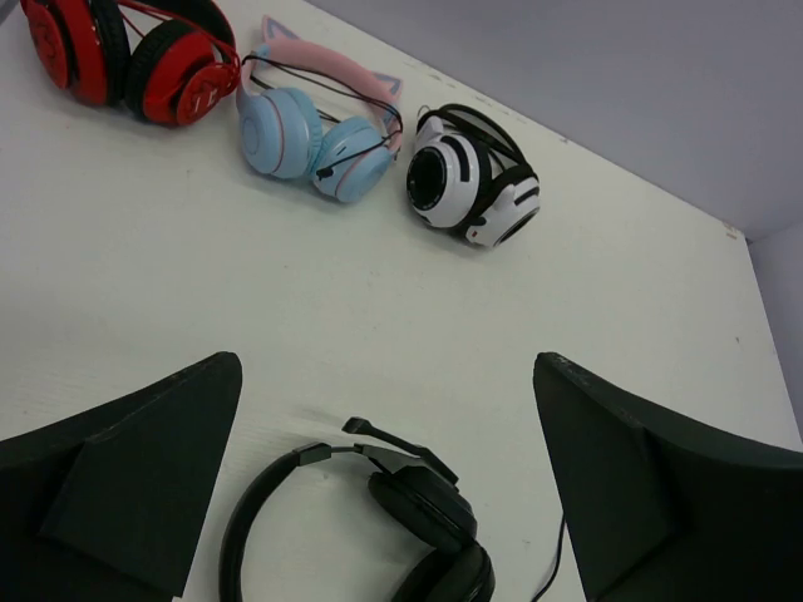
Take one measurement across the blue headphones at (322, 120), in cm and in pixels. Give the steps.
True span: about 16.2 cm
Endpoints: (238, 90), (397, 148)
Apparent span = sqrt((397 - 238)^2 + (148 - 90)^2) = 169 px
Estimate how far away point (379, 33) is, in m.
0.635
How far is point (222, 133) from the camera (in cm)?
47.4
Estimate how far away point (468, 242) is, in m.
0.572
